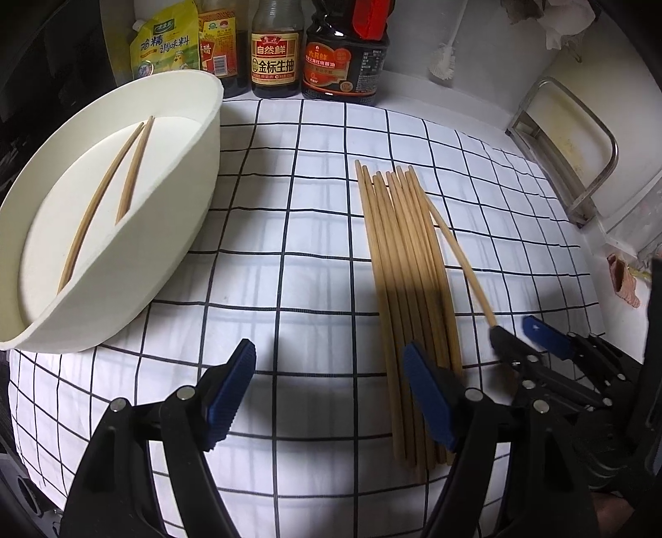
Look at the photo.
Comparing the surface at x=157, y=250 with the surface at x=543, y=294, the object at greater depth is the surface at x=543, y=294.
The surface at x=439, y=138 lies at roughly 0.24 metres from the camera.
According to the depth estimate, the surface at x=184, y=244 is 0.14 metres from the camera.
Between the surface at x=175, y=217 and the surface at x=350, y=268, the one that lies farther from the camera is the surface at x=350, y=268.
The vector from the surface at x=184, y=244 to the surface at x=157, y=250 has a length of 0.03 metres.
